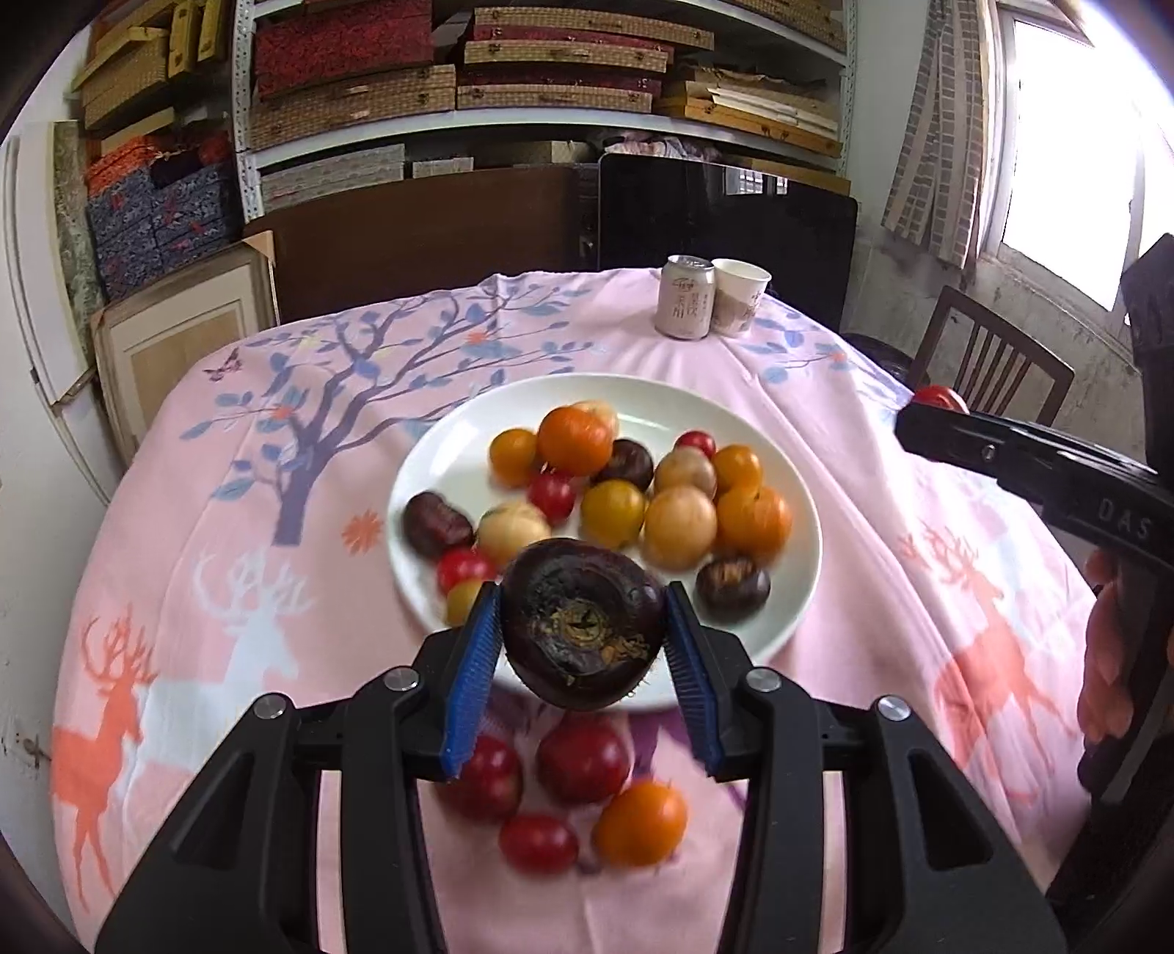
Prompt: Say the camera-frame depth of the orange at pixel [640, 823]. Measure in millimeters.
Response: 134 mm

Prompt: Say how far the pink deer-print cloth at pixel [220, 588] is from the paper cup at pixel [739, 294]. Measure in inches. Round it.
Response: 22 in

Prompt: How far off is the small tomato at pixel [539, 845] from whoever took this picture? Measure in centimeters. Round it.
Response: 13 cm

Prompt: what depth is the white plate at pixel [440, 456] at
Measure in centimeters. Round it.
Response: 28 cm

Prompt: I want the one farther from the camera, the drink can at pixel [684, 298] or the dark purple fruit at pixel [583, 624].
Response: the drink can

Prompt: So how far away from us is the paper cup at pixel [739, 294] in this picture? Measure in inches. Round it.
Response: 18 in

